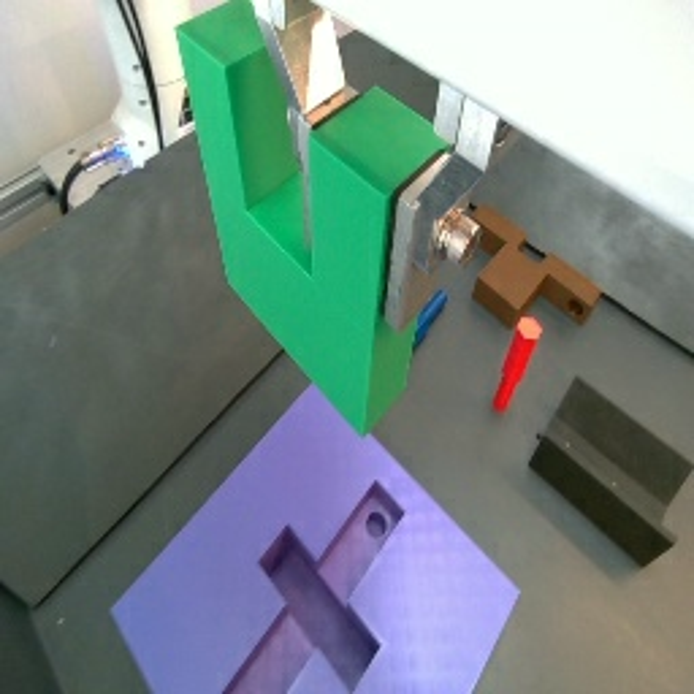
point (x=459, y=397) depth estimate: 486 mm
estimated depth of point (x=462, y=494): 430 mm
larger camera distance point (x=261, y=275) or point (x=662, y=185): point (x=261, y=275)
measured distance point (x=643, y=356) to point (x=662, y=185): 555 mm
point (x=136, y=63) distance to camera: 494 mm
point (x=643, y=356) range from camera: 511 mm
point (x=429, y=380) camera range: 496 mm
